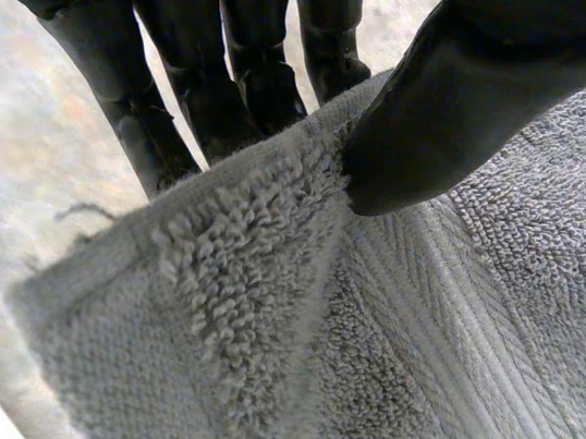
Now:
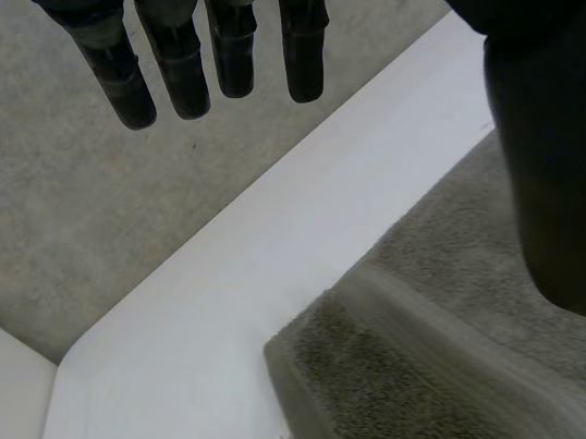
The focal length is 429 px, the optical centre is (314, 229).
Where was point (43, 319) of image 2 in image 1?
[64, 433]
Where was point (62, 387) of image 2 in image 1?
out of view
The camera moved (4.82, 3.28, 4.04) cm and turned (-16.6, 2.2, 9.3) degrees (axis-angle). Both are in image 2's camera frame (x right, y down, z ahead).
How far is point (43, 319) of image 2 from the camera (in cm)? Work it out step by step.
In image 1: (64, 433)
Lens distortion: small
Without the rotation = (64, 433) rotated by (16.6, -2.2, -9.3) degrees = (92, 333)
Shift in x = 92 - 43 = 49 px
Pixels from centre = 92 - 314 = -222 px
Depth = (focal length * move right - pixels from centre * move ahead) / shift = (429 * 4.82 - (-222) * 4.04) / 49 = (2067.78 - (-896.88)) / 49 = 2964.66 / 49 = 60.5 cm
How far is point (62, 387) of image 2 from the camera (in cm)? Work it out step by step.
In image 1: out of view, so can't triangulate
Estimated depth ~ 53.1 cm
